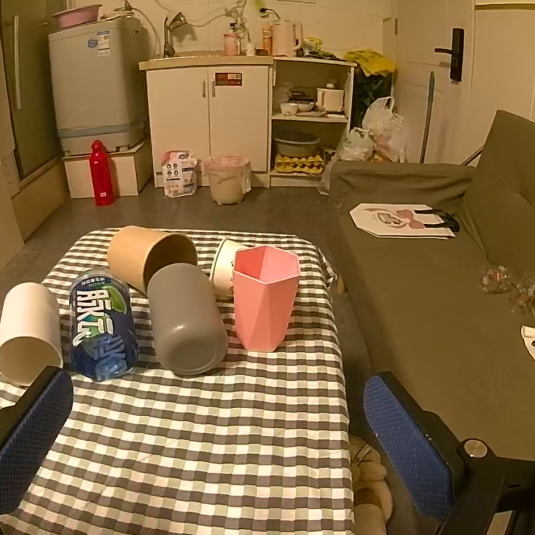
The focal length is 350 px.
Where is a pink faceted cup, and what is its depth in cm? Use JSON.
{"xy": [264, 302], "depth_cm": 31.1}
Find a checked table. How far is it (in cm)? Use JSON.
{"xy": [192, 456], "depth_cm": 25.8}
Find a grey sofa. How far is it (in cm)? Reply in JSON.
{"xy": [505, 256], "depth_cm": 76.5}
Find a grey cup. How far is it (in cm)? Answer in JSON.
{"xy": [185, 323], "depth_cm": 30.7}
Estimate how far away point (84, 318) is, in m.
0.307
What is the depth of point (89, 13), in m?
1.545
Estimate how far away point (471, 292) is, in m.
0.723
